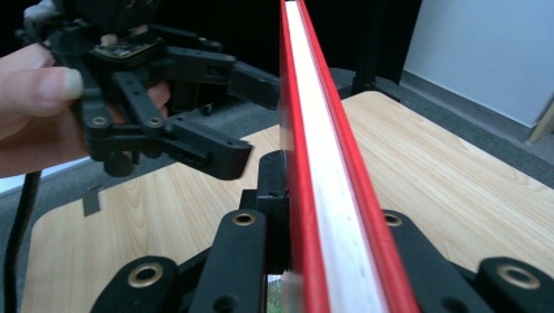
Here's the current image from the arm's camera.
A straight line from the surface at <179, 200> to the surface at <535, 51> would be 146.0 cm long.
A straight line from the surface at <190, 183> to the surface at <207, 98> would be 123.5 cm long.
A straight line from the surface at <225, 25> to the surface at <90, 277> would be 124.1 cm long.
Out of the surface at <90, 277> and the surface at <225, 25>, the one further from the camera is the surface at <225, 25>.
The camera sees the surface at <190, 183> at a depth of 40.8 cm.
